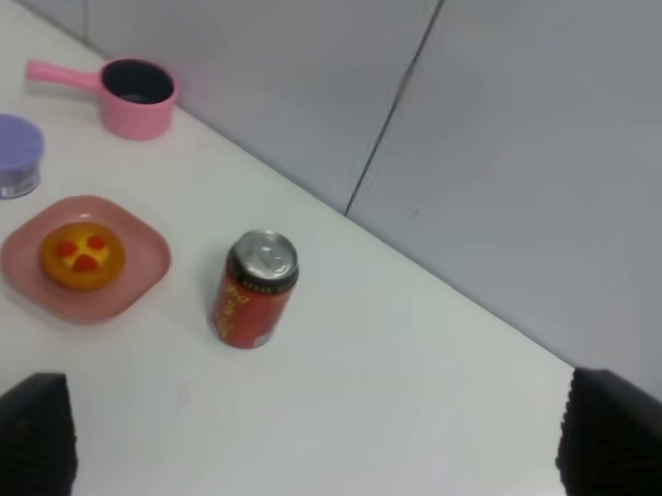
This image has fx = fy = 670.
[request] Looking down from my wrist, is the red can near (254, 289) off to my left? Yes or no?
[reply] yes
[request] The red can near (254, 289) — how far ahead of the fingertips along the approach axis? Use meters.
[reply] Around 0.403 meters to go.
